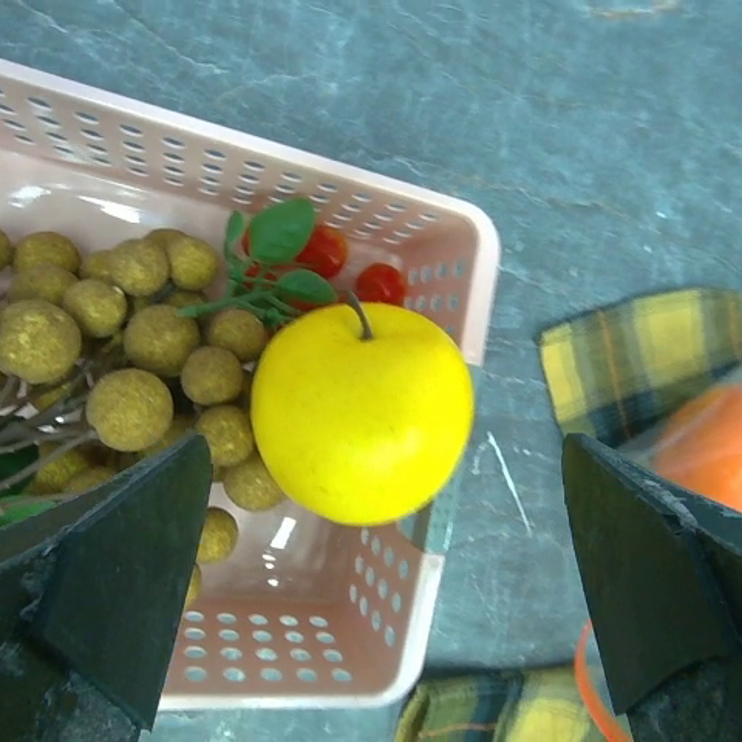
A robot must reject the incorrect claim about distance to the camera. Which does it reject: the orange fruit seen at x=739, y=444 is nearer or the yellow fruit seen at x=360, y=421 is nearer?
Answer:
the orange fruit is nearer
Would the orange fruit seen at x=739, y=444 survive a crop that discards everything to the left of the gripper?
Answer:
yes
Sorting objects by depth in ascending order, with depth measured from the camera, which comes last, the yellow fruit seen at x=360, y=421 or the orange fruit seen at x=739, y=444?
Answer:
the orange fruit
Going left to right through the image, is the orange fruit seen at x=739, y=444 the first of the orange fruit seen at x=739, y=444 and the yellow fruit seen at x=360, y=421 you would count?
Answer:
no
